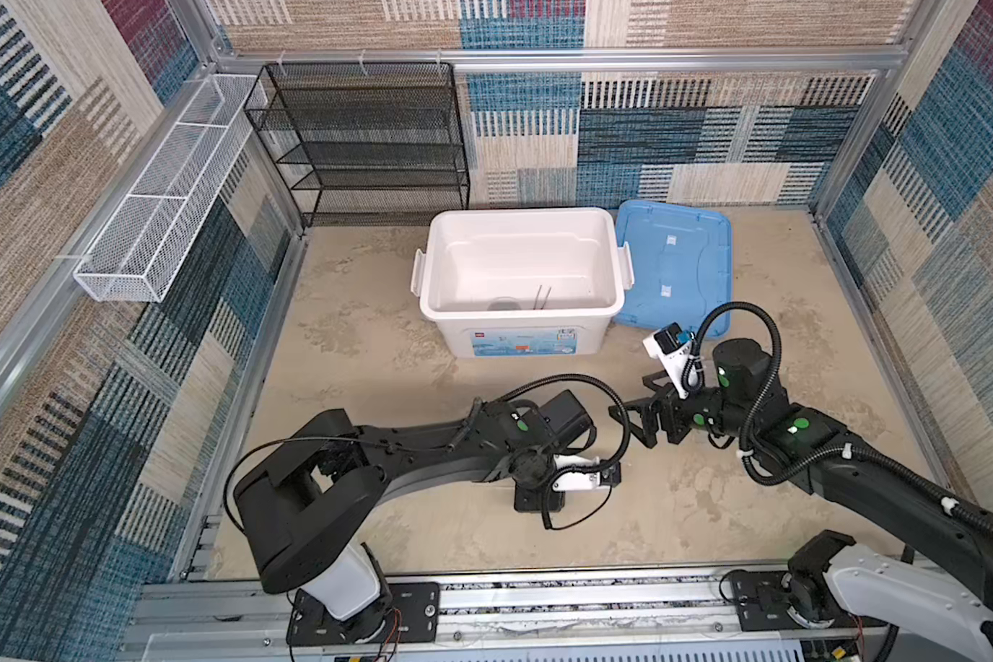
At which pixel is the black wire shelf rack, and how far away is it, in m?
(347, 140), 1.117 m
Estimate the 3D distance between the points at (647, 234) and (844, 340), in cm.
43.2
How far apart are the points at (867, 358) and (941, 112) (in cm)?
44.0
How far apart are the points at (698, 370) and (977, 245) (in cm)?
50.8
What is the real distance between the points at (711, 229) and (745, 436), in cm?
65.8
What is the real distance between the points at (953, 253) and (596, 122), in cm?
65.8
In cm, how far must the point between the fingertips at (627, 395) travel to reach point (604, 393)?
10.5
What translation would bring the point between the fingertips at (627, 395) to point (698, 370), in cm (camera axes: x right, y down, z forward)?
8.0, -5.3, -8.8
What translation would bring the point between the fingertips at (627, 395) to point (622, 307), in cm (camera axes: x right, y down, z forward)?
0.2, -12.5, 6.1
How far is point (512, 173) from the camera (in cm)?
120.1
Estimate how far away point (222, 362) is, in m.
0.967
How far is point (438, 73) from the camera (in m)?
0.959
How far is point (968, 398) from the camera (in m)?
0.861
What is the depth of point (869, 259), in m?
1.123
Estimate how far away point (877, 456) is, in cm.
55.0
